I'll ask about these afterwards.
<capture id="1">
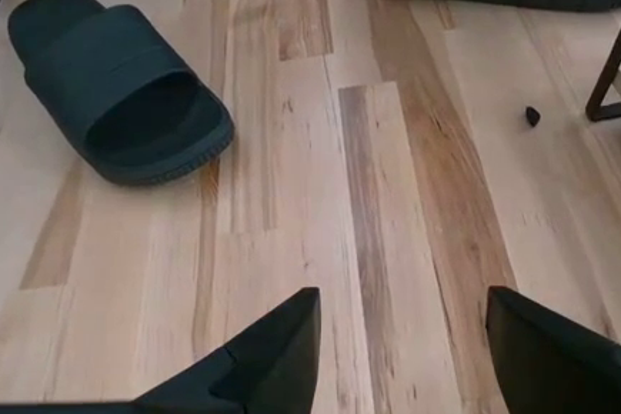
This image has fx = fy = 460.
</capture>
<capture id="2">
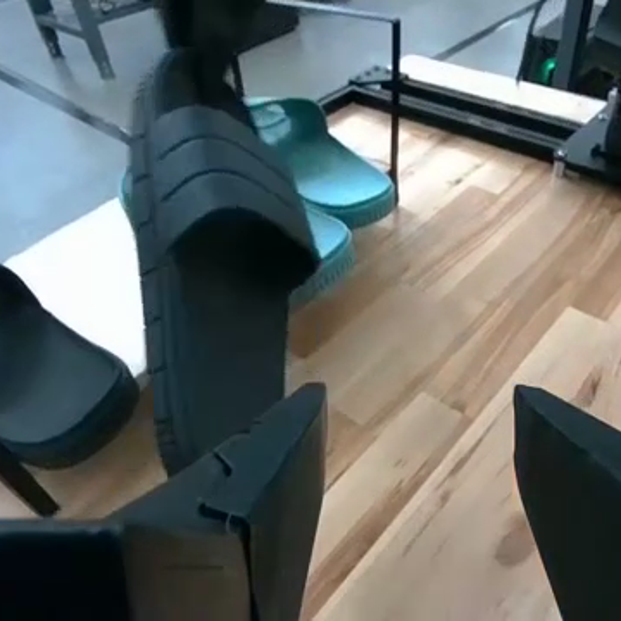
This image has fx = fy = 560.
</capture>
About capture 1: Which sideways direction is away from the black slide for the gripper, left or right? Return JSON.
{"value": "right"}
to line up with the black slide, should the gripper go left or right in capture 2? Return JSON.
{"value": "left"}
